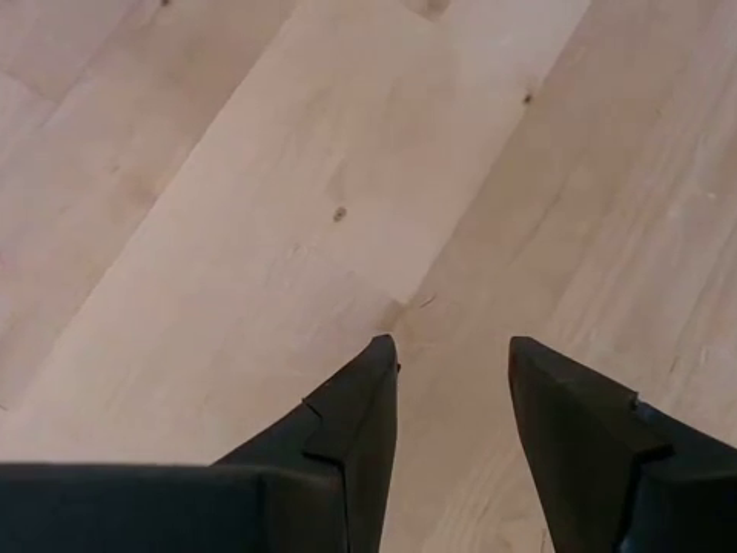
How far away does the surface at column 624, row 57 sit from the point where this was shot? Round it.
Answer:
About 19 cm.
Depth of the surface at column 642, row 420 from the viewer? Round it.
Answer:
About 7 cm.
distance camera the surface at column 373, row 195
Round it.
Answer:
About 18 cm.
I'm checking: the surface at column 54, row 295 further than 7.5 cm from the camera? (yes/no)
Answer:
Yes.
